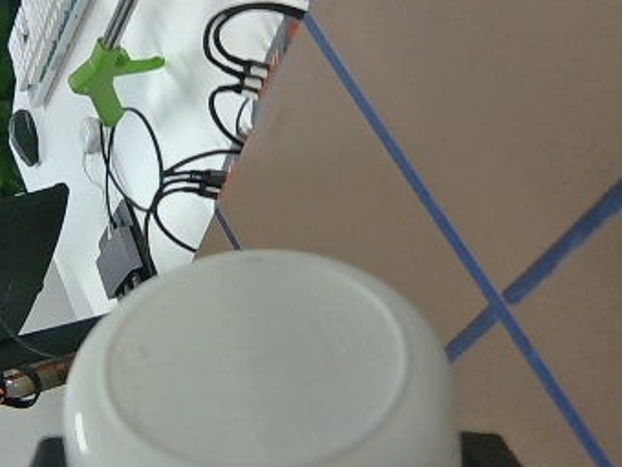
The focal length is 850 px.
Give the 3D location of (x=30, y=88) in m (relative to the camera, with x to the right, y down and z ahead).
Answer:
(-0.468, -0.240, 1.368)

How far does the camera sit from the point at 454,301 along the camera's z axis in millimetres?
537

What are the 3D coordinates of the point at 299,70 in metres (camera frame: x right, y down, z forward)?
(-0.008, -0.118, 0.613)

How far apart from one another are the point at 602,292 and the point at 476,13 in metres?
0.157

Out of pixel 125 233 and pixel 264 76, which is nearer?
pixel 264 76

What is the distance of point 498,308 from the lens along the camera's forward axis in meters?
0.509

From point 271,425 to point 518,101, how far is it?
0.372 metres

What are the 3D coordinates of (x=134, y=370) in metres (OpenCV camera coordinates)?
(-0.026, 0.020, 0.124)

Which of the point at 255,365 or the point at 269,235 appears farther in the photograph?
the point at 269,235

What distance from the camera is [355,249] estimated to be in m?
0.610

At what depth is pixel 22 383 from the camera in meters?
1.301

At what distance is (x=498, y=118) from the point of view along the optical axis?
0.472 meters

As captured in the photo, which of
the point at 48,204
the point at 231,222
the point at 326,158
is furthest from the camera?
the point at 48,204

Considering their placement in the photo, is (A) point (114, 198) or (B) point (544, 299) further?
(A) point (114, 198)

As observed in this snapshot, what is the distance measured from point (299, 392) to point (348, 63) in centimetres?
46.5

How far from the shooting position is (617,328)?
0.444 metres

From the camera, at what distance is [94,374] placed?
12.4cm

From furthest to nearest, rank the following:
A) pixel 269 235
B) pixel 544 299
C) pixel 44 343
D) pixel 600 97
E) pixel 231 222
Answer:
pixel 44 343, pixel 231 222, pixel 269 235, pixel 544 299, pixel 600 97

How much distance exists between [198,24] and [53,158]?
61.3 centimetres

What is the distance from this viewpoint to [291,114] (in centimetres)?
63.4

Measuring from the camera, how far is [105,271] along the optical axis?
3.991 feet

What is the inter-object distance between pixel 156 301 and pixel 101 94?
0.842 meters

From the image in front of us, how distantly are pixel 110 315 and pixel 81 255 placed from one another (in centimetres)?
127.8
